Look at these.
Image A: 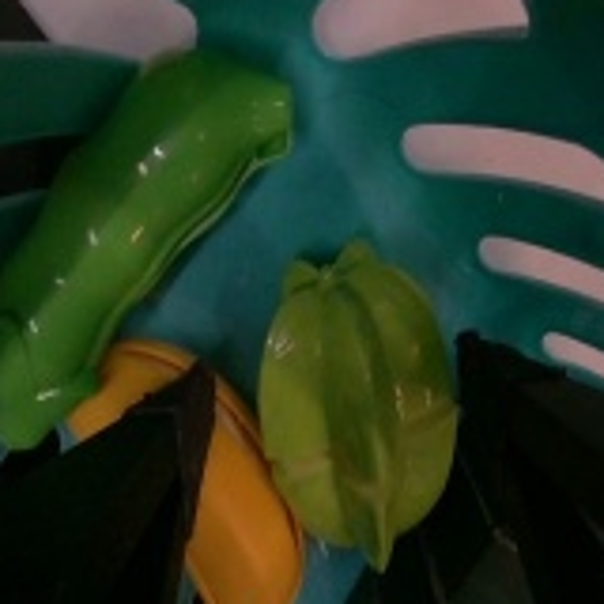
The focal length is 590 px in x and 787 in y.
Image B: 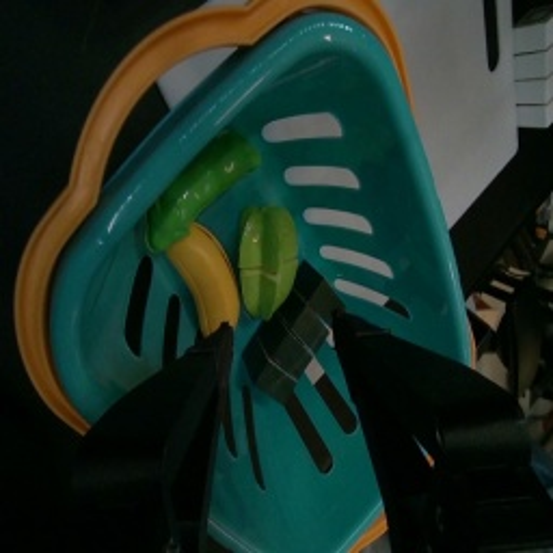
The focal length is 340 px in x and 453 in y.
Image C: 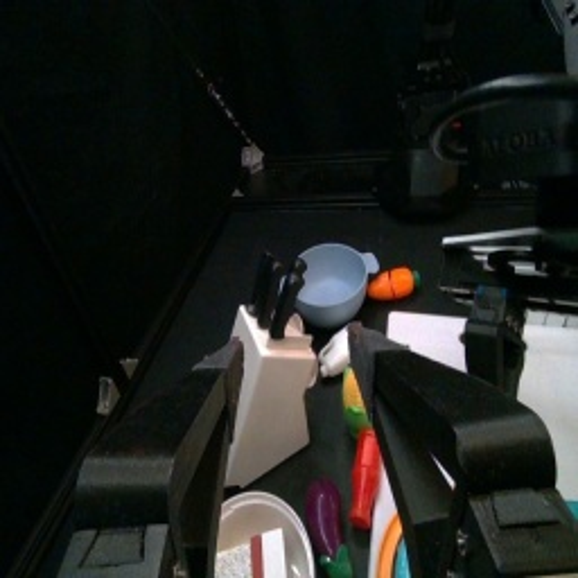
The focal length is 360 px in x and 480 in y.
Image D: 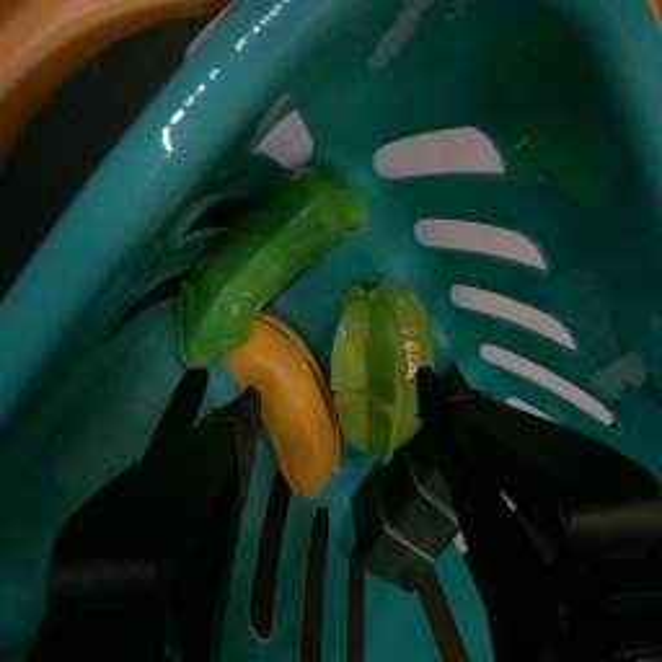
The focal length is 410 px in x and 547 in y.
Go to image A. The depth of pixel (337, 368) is 0.152 m.
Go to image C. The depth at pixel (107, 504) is 0.069 m.
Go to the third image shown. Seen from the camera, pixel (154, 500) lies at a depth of 0.069 m.
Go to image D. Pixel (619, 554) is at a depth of 0.072 m.
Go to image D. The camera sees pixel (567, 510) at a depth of 0.072 m.
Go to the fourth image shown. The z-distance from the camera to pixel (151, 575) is 0.068 m.
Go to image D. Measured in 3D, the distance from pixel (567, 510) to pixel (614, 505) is 0.009 m.
